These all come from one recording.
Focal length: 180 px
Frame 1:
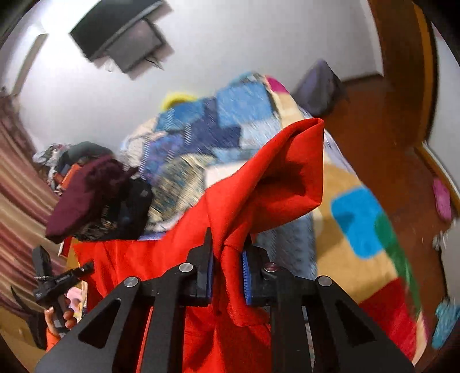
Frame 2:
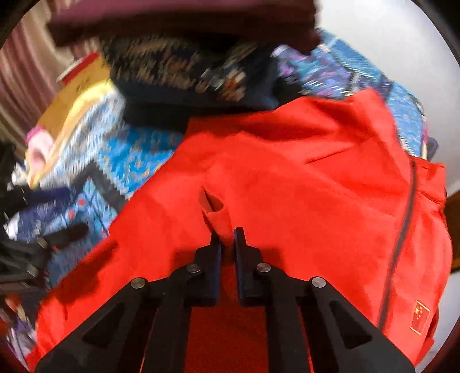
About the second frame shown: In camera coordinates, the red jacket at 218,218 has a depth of 129 mm.
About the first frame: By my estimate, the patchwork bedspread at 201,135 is 573 mm from the camera.
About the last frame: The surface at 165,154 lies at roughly 233 mm from the camera.
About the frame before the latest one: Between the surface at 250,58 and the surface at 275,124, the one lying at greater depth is the surface at 250,58.
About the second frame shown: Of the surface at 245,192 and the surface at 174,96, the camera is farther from the surface at 174,96.
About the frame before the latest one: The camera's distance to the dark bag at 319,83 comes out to 934 mm.
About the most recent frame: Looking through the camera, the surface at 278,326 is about 47 mm away.
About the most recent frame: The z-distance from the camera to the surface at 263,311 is 98 mm.
